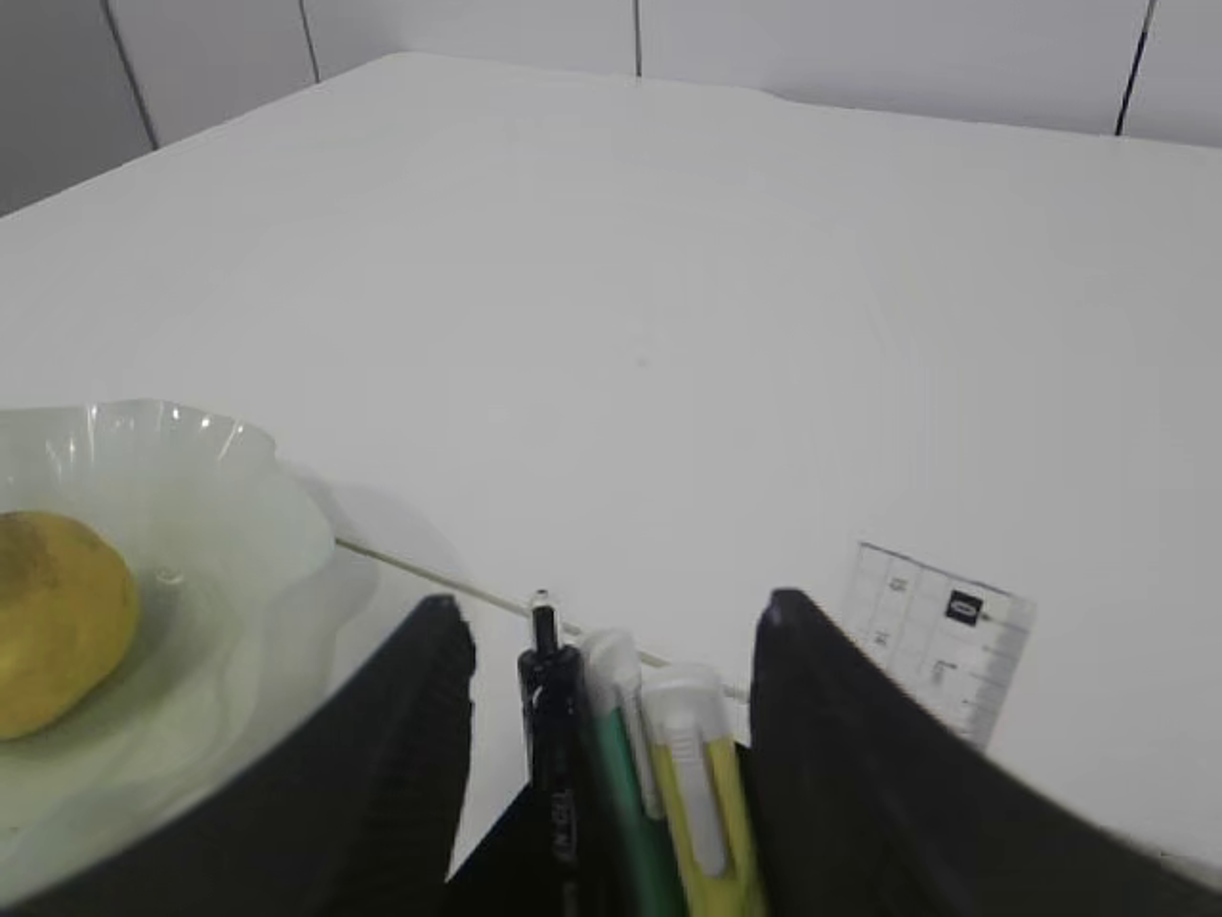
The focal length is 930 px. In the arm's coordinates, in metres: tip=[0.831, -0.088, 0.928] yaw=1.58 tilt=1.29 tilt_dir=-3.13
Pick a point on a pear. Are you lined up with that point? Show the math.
Pear: at (60, 619)
Spot straight below the gripper: (615, 886)
Offset right in the picture ≈ -0.172 m
Offset up in the picture ≈ 0.115 m
Picture right, in the arm's axes = (cos(yaw), sin(yaw)) = (cos(1.58), sin(1.58)) = (-0.009, 1.000)
Picture up, in the arm's axes = (-sin(yaw), cos(yaw)) = (-1.000, -0.009)
Move = offset right × picture right + offset up × picture up = -0.172 × (-0.009, 1.000) + 0.115 × (-1.000, -0.009) = (-0.113, -0.173) m
Target = tip + move = (0.831, -0.088) + (-0.113, -0.173) = (0.718, -0.261) m
Length of the move = √((-0.113)² + (-0.173)²) = 0.207 m
Lined up (within 0.02 m)? 0.207 ≥ 0.02, so no
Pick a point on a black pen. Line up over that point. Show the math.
Black pen: at (554, 725)
Spot straight below the gripper: (615, 886)
Offset right in the picture ≈ -0.010 m
Offset up in the picture ≈ 0.017 m
Picture right, in the arm's axes = (cos(yaw), sin(yaw)) = (cos(1.58), sin(1.58)) = (-0.009, 1.000)
Picture up, in the arm's axes = (-sin(yaw), cos(yaw)) = (-1.000, -0.009)
Move = offset right × picture right + offset up × picture up = -0.010 × (-0.009, 1.000) + 0.017 × (-1.000, -0.009) = (-0.017, -0.010) m
Target = tip + move = (0.831, -0.088) + (-0.017, -0.010) = (0.814, -0.098) m
Length of the move = √((-0.017)² + (-0.010)²) = 0.01972 m
Lined up to begin with (within 0.02 m)? 0.01972 < 0.02, so yes
